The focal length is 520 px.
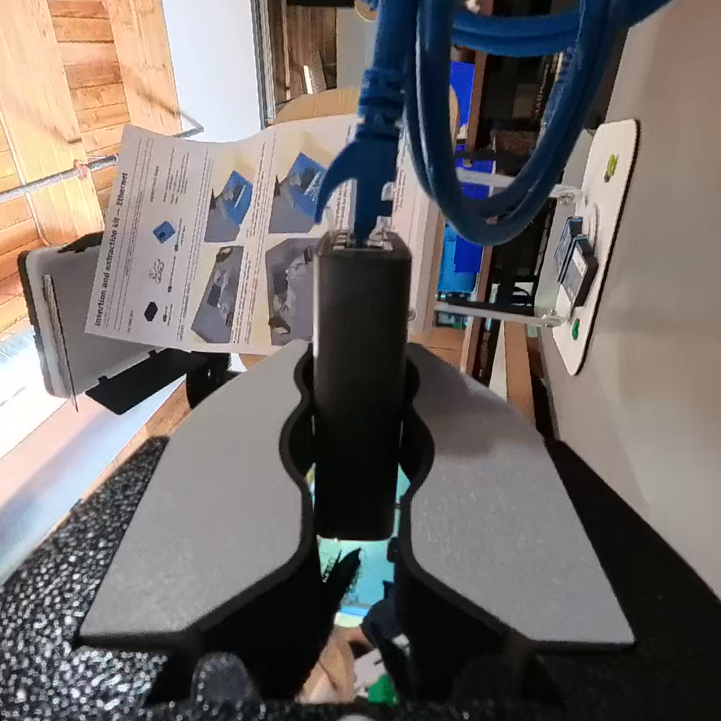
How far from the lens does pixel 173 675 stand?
2.33 inches

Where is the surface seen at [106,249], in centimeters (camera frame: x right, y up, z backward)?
(-32.4, 13.8, -66.4)

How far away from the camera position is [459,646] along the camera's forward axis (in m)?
0.068

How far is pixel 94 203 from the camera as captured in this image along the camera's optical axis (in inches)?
126.56

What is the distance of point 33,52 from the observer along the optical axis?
9.118ft

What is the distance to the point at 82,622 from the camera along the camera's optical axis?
62 mm

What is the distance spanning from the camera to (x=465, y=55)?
200.5 cm

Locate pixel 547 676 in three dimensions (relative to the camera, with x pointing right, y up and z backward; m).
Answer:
(0.022, -0.037, -0.059)

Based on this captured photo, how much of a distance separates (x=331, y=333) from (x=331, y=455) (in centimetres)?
2.5

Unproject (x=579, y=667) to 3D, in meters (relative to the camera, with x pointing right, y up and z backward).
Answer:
(0.025, -0.036, -0.059)

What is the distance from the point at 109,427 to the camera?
8.795 ft

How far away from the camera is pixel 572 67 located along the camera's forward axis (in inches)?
4.15

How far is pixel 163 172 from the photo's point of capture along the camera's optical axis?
70.0 cm
